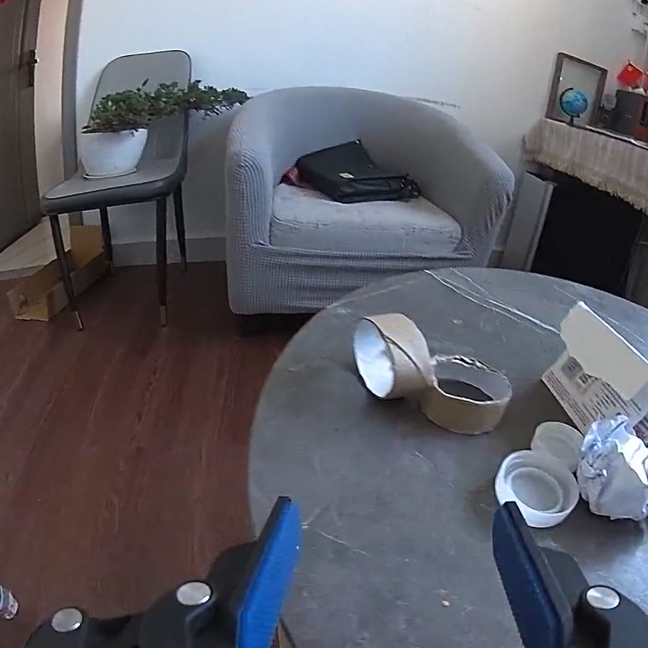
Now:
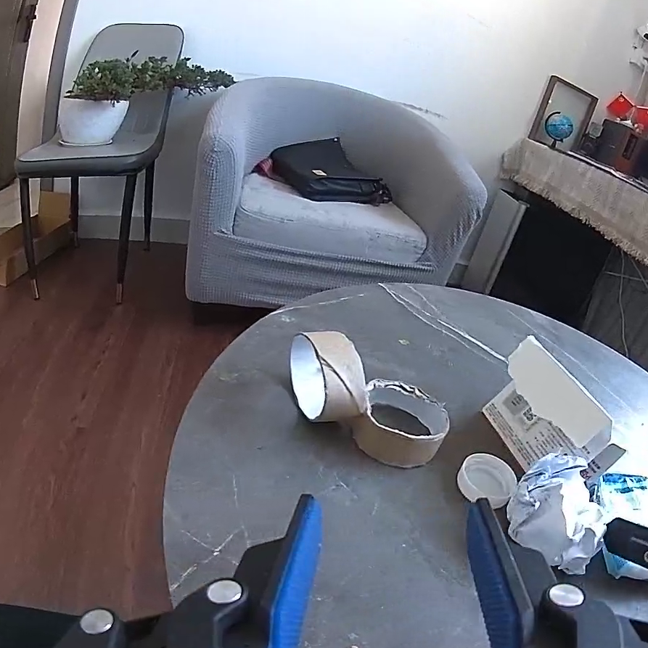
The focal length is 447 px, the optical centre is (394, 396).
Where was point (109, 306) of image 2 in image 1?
[155, 328]
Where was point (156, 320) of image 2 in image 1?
[203, 337]
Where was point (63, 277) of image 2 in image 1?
[104, 306]
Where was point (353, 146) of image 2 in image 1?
[374, 146]
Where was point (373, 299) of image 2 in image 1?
[421, 285]
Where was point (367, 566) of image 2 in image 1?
[450, 526]
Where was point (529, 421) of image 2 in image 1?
[584, 384]
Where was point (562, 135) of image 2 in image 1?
[578, 110]
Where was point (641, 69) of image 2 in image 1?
[644, 35]
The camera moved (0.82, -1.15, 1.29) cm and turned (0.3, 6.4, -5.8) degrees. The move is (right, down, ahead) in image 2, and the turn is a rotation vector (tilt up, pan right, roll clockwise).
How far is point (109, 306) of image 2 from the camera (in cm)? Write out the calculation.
In image 1: (155, 328)
Lens distortion: too large to triangulate
Depth ~ 106.4 cm
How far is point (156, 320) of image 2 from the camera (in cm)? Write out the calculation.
In image 1: (203, 337)
Lens distortion: too large to triangulate
Depth ~ 108.2 cm
